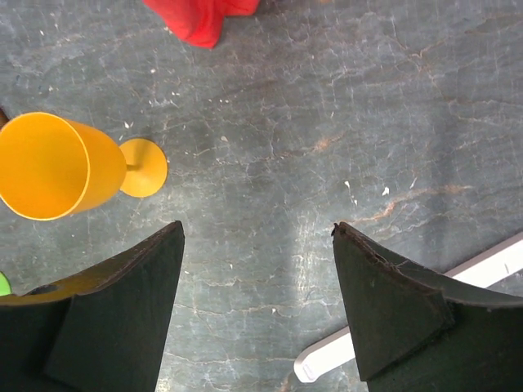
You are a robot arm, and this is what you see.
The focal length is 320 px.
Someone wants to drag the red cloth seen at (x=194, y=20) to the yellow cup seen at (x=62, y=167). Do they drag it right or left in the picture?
left
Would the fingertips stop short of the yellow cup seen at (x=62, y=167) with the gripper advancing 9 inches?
no
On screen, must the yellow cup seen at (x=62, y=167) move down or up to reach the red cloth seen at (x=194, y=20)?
up
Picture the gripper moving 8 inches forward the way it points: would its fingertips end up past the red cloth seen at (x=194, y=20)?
no
